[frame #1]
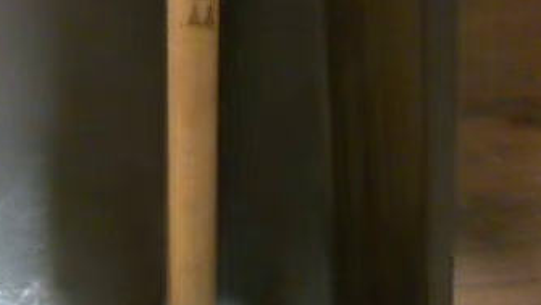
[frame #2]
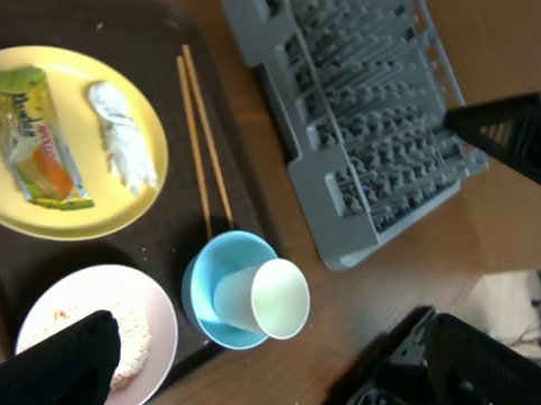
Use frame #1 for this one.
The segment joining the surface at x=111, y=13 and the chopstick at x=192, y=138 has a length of one inch.
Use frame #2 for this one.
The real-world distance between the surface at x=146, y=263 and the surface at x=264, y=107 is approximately eleven inches.
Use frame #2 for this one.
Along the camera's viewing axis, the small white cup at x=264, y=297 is fifteen inches out.
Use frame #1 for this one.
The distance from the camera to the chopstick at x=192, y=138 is three inches.
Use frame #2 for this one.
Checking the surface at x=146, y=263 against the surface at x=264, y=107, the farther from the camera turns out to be the surface at x=264, y=107.
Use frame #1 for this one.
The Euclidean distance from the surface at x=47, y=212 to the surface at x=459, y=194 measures three inches.
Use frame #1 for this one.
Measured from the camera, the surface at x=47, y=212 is three inches away.
